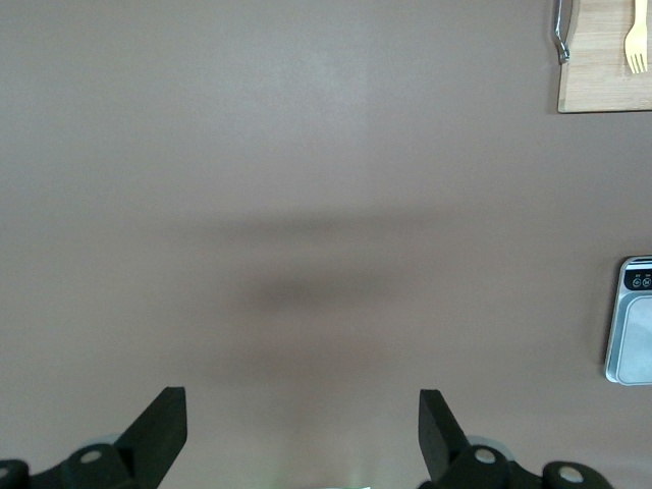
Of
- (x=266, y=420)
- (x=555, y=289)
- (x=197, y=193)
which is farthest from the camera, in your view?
(x=266, y=420)

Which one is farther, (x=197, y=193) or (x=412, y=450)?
(x=412, y=450)

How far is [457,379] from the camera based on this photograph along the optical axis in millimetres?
617

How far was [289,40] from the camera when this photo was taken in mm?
481

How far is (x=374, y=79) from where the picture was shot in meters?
0.497

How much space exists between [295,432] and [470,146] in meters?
0.507

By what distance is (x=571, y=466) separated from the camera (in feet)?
0.317

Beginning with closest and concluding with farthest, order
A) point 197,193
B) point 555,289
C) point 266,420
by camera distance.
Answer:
point 197,193, point 555,289, point 266,420

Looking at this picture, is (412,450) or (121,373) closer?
(121,373)

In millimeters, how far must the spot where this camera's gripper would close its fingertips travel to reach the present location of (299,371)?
459

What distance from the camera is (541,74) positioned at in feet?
1.643

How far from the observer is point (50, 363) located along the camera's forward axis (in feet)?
1.929

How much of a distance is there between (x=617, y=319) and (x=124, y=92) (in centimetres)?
74.9

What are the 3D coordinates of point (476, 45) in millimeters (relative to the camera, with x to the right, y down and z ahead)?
(184, -254, 489)

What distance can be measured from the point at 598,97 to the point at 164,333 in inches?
26.63

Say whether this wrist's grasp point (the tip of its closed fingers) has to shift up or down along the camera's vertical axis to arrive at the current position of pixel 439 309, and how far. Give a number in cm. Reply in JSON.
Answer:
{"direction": "down", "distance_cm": 2.7}

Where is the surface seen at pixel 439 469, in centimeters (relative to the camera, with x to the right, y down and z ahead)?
(3.5, 6.9, 12.3)

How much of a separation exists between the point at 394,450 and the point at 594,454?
13.48 inches

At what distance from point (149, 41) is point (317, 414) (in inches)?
22.56

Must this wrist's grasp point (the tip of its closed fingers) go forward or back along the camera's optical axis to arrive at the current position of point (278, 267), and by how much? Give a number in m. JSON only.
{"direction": "forward", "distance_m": 0.395}

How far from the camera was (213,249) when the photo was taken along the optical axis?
54.9cm

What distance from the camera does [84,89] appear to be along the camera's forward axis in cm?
48.9

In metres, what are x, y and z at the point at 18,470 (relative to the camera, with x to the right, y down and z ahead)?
(-0.077, 0.055, 0.097)

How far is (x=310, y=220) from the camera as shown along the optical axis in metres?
0.543

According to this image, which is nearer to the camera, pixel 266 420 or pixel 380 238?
pixel 380 238

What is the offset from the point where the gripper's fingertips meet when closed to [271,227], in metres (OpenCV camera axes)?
(-0.069, -0.091, 0.380)

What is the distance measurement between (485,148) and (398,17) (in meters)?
0.198
